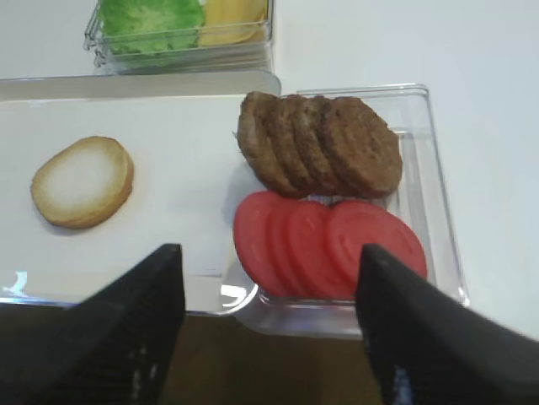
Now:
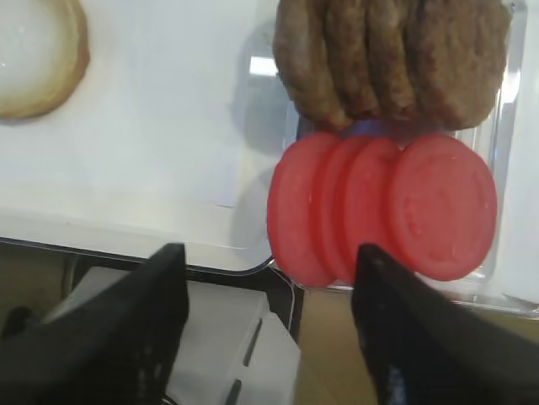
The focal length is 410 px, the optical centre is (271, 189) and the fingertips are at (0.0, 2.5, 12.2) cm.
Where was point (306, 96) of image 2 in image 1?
[257, 161]
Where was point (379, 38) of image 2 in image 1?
[300, 132]
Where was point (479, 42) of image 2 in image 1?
[374, 145]
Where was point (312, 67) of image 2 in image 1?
[260, 144]
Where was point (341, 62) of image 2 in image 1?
[279, 146]
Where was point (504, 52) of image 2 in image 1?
[398, 155]
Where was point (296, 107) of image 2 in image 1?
[254, 173]
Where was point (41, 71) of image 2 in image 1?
[98, 193]
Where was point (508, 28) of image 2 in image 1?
[398, 143]
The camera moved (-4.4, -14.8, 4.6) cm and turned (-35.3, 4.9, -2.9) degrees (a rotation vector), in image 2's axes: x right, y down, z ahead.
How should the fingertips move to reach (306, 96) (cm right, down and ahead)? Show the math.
Same point in image 1: (257, 161)
Lens distortion: small
Without the rotation = (257, 161) rotated by (35.3, -4.9, 2.9) degrees = (221, -149)
Parallax in y = -149 - 96 = -245 px
Pixels from centre = -149 - 189 = -338 px
Depth = (focal length * move down - pixels from centre * move ahead) / parallax = (410 * (-14.8) - (-338) * 4.6) / (-245) = (-6068 - (-1554.8)) / (-245) = -4513.2 / (-245) = 18.4 cm
Right of the camera = (x - centre x) * depth / focal length = (306 - 271) * 18.4 / 410 = 1.6 cm
Down from the camera = (y - centre y) * depth / focal length = (96 - 189) * 18.4 / 410 = -4.2 cm
Offset = (right, down, depth) - fingertips = (1.6, -4.2, 18.4) - (0.0, 2.5, 12.2) = (1.6, -6.7, 6.2) cm
Between the fingers? no
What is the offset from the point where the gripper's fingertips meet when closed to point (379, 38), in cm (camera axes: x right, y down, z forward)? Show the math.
Same point in image 1: (300, 132)
Lens distortion: small
Without the rotation = (300, 132) rotated by (35.3, -4.9, 2.9) degrees = (280, -194)
Parallax in y = -194 - 38 = -232 px
Pixels from centre = -194 - 189 = -383 px
Depth = (focal length * move down - pixels from centre * move ahead) / parallax = (410 * (-14.8) - (-383) * 4.6) / (-232) = (-6068 - (-1761.8)) / (-232) = -4306.2 / (-232) = 18.6 cm
Right of the camera = (x - centre x) * depth / focal length = (379 - 271) * 18.6 / 410 = 4.9 cm
Down from the camera = (y - centre y) * depth / focal length = (38 - 189) * 18.6 / 410 = -6.9 cm
Offset = (right, down, depth) - fingertips = (4.9, -6.9, 18.6) - (0.0, 2.5, 12.2) = (4.9, -9.4, 6.4) cm
Between the fingers? no
